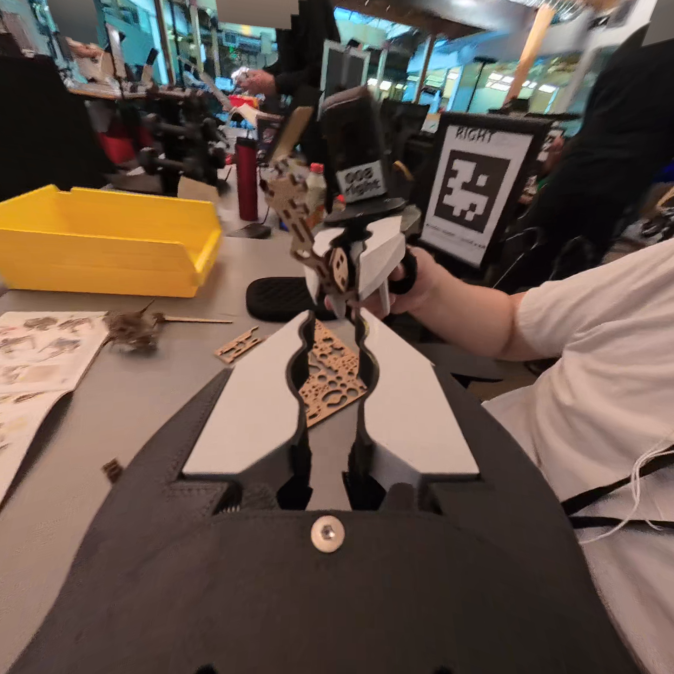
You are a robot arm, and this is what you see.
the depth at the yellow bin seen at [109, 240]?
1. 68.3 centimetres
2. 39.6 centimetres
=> 2
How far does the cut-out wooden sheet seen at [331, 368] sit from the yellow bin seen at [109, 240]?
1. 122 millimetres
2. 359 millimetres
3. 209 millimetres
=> 2
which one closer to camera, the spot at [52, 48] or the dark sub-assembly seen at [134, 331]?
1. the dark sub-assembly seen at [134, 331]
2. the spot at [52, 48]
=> 1
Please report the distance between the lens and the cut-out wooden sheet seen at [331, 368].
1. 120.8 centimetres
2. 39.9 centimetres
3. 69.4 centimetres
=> 2
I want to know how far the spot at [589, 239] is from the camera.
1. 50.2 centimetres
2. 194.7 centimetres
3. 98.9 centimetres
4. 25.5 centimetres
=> 3
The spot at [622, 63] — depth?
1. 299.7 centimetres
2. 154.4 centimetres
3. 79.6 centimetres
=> 3
